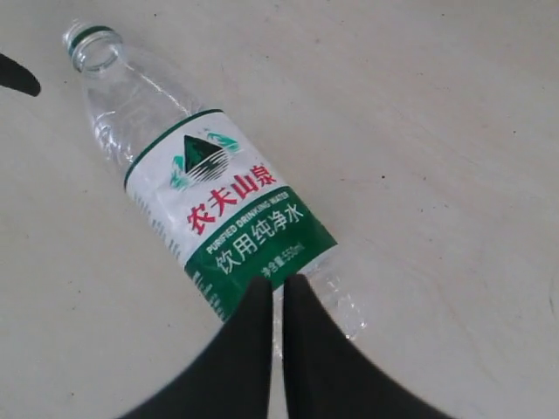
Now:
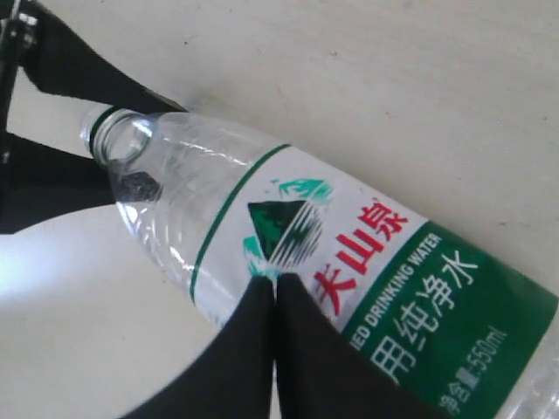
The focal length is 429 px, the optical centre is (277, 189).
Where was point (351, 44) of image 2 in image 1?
[278, 54]
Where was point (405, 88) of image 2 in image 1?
[304, 90]
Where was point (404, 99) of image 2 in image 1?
[302, 96]
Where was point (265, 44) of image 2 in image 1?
[221, 36]
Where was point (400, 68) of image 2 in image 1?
[304, 78]
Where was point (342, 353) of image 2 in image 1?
on the gripper
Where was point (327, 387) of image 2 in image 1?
on the gripper
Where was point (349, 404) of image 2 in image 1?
on the gripper
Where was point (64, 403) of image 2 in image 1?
out of view
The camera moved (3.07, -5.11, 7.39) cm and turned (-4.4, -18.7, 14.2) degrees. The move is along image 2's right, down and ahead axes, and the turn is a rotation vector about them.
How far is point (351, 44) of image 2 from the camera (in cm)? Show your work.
Same point in image 1: (278, 54)
Lens distortion: small
With the camera's turn undone = (278, 54) rotated by (4.4, 18.7, -14.2) degrees = (383, -4)
Shift in y = -4 - 44 = -48 px
Pixels from centre = -4 - 189 = -193 px
Depth = (focal length * move down - pixels from centre * move ahead) / shift = (429 * (-5.11) - (-193) * 7.39) / (-48) = (-2192.19 - (-1426.27)) / (-48) = -765.92 / (-48) = 16.0 cm
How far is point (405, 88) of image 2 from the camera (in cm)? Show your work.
Same point in image 1: (304, 90)
Lens distortion: small
With the camera's turn undone = (304, 90) rotated by (4.4, 18.7, -14.2) degrees = (421, 24)
Shift in y = 24 - 88 = -64 px
Pixels from centre = 24 - 189 = -165 px
Depth = (focal length * move down - pixels from centre * move ahead) / shift = (429 * (-5.11) - (-165) * 7.39) / (-64) = (-2192.19 - (-1219.35)) / (-64) = -972.84 / (-64) = 15.2 cm
